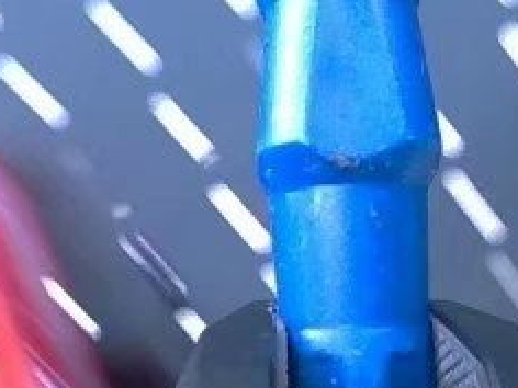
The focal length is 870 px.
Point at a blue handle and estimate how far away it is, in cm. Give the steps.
Pixel: (345, 270)
Endpoints: (277, 312), (429, 309)
Size in pixels = √((429 - 277)² + (312 - 309)²) = 152 px
Physical size ≈ 1.6 cm
Distance = focal length × physical size / size in pixels = 870 × 1.6 / 152 = 9.2 cm
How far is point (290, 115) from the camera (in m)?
0.09
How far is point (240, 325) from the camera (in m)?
0.09
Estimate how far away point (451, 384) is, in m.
0.09
